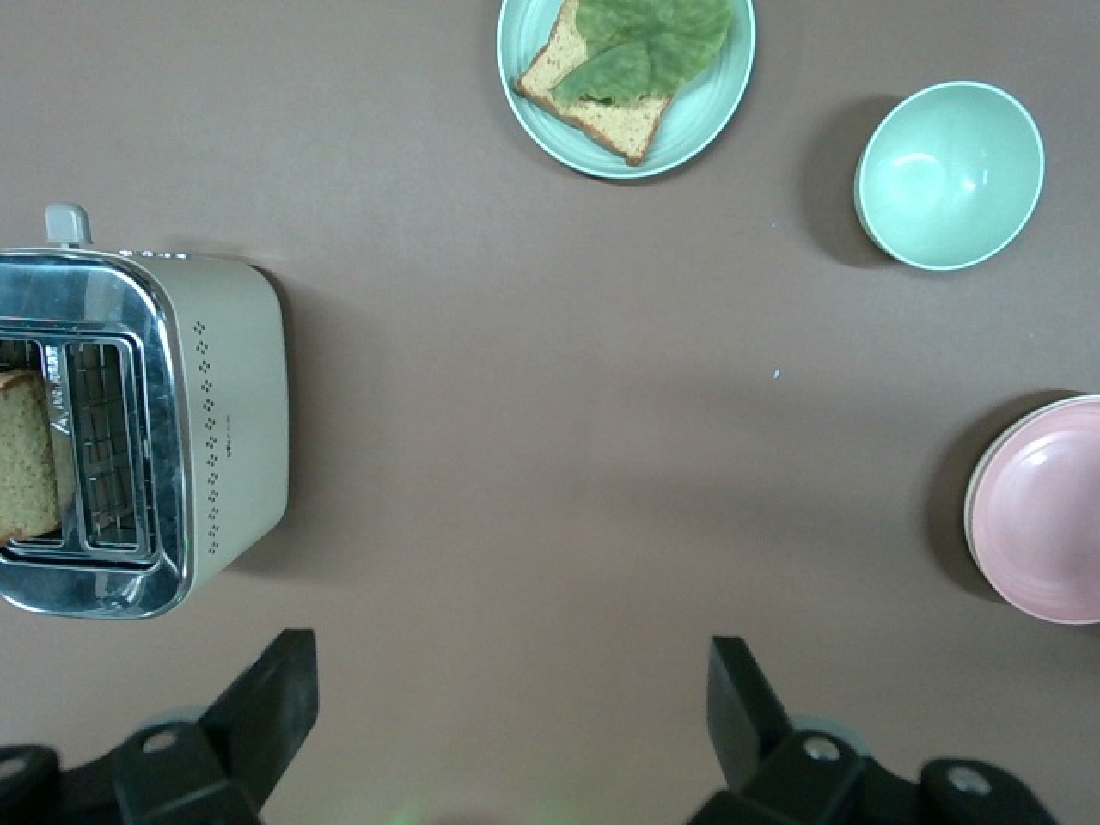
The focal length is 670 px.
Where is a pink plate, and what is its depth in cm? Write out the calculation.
Pixel: (1049, 507)
Edge pixels: (1031, 413), (1031, 614)
Size in the image = 614 - 413 = 201 px
Actual size: about 17.9 cm
Distance = focal length * actual size / size in the image = 670 * 17.9 / 201 = 59.7 cm
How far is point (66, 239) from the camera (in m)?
0.456
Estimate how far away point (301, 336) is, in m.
0.586
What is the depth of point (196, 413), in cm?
44.5
